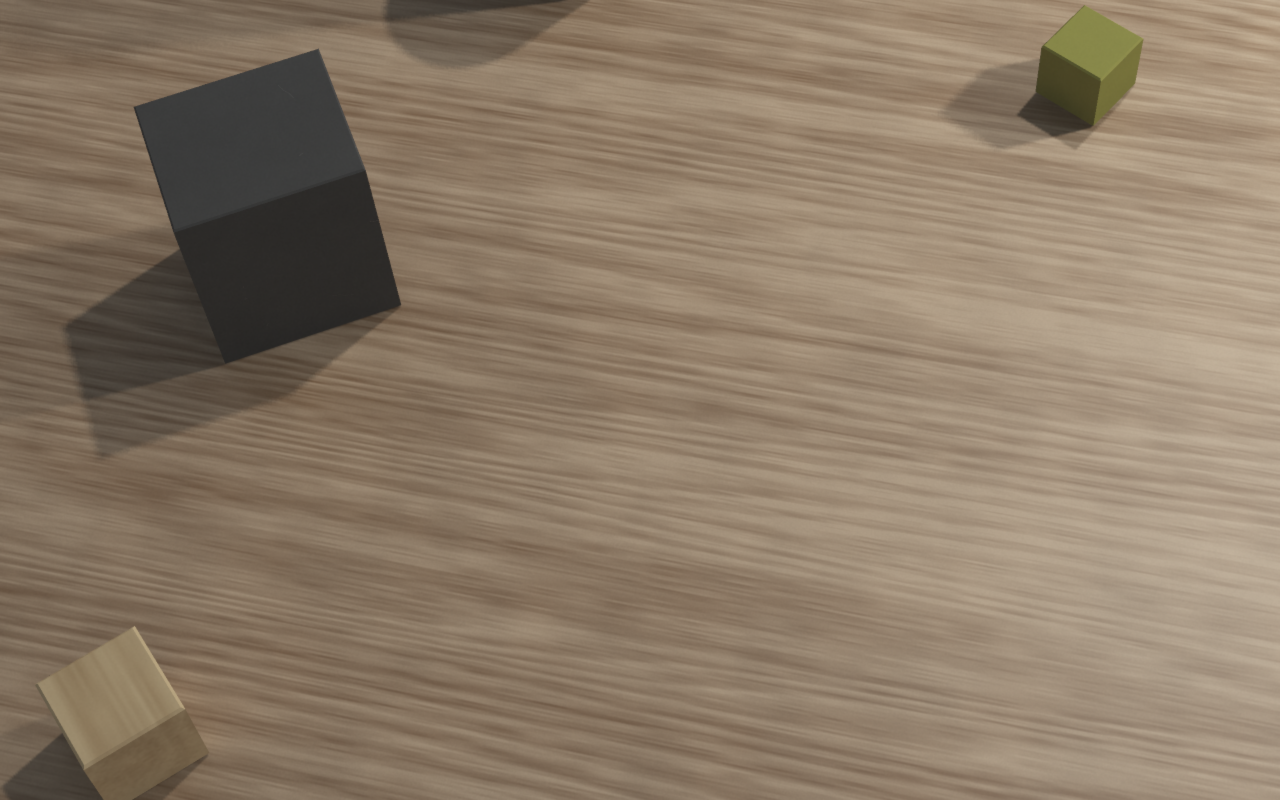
The Euclidean distance from the spot at (1008, 419) to the box at pixel (269, 204) measures 32 cm.
Measured from the camera, the block at pixel (122, 718) is 84 cm away.
Measured from the camera, the cube at pixel (1088, 65) is 100 cm away.
Of the spot at (142, 667) and the spot at (974, 29), the one nearer the lens is the spot at (142, 667).
